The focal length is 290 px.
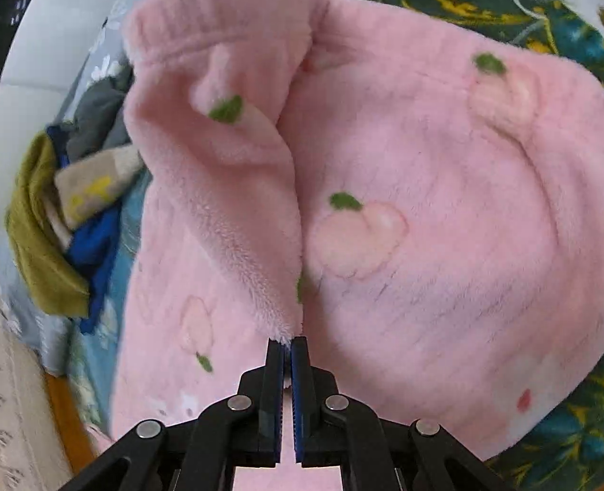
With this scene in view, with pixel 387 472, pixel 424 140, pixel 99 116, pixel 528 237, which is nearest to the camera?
pixel 387 472

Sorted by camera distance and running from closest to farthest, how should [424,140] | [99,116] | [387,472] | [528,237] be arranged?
[387,472] → [528,237] → [424,140] → [99,116]

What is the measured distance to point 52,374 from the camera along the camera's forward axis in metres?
0.725

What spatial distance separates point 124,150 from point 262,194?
305 mm

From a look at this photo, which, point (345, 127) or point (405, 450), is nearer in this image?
point (405, 450)

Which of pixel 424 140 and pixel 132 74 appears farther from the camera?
pixel 132 74

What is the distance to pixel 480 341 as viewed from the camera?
10.5 centimetres

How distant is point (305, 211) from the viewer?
15.0 cm

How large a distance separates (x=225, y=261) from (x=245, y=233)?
0.015 meters

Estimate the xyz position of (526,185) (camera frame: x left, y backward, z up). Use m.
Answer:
(-0.097, -0.096, 0.027)

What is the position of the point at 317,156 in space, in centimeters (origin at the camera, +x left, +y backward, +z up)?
(-0.9, -15.1, 4.8)

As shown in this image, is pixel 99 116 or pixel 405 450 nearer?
pixel 405 450

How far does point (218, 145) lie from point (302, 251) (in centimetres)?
6.7

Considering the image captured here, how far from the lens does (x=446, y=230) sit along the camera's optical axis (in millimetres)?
115

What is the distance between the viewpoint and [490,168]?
0.105 m

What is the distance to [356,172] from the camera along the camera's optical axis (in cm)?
13.8

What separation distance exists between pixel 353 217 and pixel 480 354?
88 millimetres

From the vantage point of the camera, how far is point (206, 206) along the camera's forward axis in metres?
0.120

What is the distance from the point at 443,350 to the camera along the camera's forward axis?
4.44 inches

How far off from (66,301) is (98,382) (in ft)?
0.630

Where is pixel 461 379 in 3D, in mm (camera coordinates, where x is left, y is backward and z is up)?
(-74, -107, -59)

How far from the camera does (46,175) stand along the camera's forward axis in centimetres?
34.8
